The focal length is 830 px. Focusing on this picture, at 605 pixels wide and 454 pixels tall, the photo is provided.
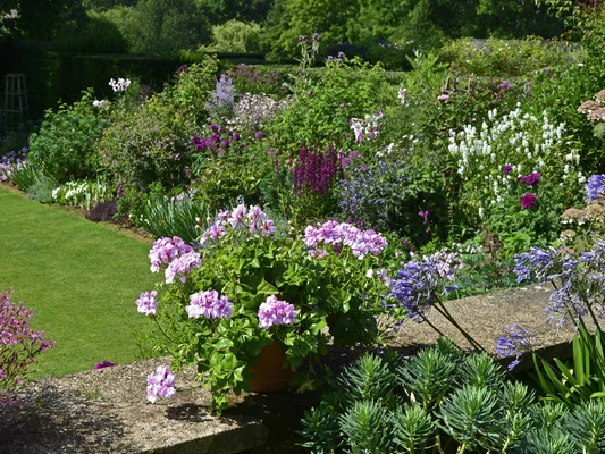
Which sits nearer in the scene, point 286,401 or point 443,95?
point 286,401

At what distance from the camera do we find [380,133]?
8.66 m

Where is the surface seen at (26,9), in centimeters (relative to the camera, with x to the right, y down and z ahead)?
(-611, -481, 1827)

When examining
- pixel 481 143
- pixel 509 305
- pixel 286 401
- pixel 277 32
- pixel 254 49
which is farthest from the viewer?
pixel 254 49

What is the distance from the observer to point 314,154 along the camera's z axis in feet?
25.9

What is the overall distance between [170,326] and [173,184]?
262 inches

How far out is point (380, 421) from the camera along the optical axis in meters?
2.34

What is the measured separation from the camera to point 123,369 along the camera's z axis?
3.05 m

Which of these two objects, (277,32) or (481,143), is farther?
(277,32)

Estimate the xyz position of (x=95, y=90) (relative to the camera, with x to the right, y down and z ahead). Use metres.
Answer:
(-4.08, -2.70, 16.30)

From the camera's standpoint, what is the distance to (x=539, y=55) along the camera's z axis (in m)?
17.5

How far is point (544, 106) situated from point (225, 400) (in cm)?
653

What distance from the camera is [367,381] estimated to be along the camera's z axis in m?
2.50

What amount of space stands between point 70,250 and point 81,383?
552 centimetres

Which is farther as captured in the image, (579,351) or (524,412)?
(579,351)

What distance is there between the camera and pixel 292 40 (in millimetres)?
31201

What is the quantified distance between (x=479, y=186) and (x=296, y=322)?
509 cm

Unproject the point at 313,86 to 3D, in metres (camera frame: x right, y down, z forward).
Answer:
(0.15, -1.82, 10.76)

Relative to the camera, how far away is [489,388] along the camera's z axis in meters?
2.48

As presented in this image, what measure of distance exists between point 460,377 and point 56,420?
4.17ft

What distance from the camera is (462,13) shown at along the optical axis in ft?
136

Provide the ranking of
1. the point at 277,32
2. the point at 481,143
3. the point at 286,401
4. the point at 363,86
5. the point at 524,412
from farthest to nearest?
the point at 277,32, the point at 363,86, the point at 481,143, the point at 286,401, the point at 524,412

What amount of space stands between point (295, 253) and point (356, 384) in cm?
57
